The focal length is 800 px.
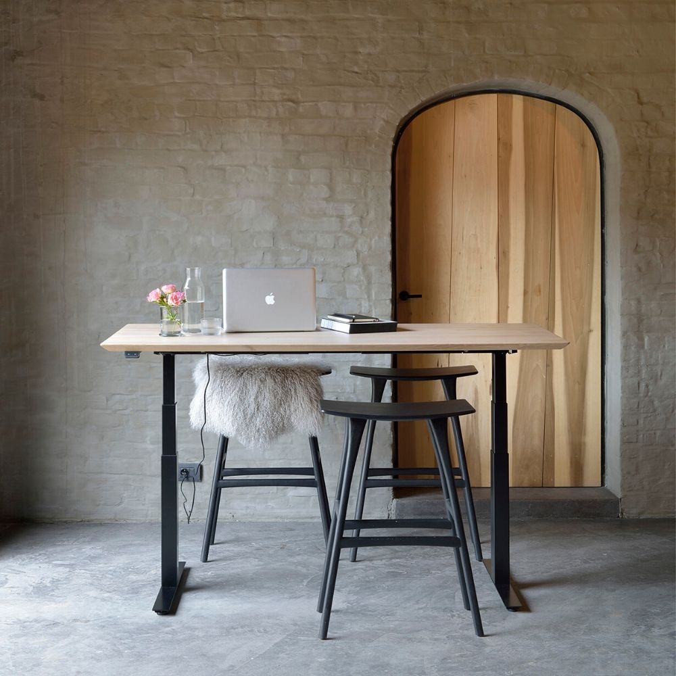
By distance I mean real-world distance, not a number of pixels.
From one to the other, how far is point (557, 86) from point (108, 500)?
9.63ft

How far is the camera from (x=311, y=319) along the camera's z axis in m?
3.01

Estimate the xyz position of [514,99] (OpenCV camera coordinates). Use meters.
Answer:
(0.88, -1.18, 3.95)

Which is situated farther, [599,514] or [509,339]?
[599,514]

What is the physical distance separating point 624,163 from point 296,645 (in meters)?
2.66

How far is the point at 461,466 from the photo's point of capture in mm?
3143

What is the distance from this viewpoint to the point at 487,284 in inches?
158

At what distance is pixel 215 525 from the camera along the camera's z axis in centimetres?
362

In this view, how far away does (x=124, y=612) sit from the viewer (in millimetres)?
2855

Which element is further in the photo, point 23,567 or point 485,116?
point 485,116

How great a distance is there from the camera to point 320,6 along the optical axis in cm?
376

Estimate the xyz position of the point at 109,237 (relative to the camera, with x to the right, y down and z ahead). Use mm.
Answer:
(-1091, -480, 3814)

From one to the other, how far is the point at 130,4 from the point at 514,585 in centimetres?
309

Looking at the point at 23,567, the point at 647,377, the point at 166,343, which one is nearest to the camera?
the point at 166,343

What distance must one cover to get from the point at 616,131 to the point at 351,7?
54.5 inches

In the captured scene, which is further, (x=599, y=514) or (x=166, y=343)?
(x=599, y=514)

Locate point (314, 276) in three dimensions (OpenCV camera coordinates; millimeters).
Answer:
(-88, -230, 3004)

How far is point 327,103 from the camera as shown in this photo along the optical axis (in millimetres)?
3787

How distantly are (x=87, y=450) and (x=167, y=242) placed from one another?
109 centimetres

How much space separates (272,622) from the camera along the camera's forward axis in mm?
2771

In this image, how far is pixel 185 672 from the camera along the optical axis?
2.43 meters

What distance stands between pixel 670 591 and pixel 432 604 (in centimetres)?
93

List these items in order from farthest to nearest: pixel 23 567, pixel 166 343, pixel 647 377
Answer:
pixel 647 377 → pixel 23 567 → pixel 166 343
